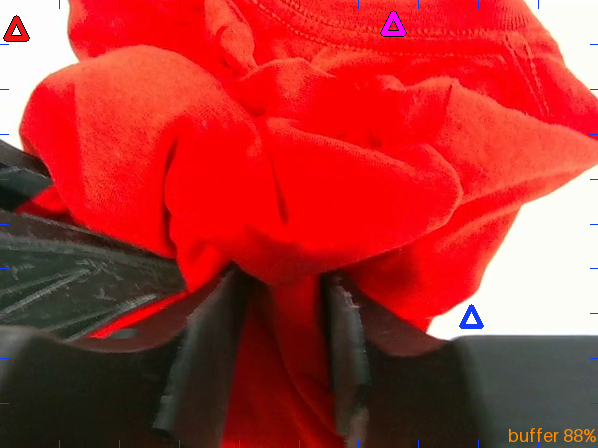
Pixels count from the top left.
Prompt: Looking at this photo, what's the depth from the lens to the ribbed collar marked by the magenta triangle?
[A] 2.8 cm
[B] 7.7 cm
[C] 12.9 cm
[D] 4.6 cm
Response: C

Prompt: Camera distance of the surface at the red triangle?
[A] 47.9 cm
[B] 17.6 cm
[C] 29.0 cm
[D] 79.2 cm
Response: B

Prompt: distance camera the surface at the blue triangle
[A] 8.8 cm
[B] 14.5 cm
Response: B

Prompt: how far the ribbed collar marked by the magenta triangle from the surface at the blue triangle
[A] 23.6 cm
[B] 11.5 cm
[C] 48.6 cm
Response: B

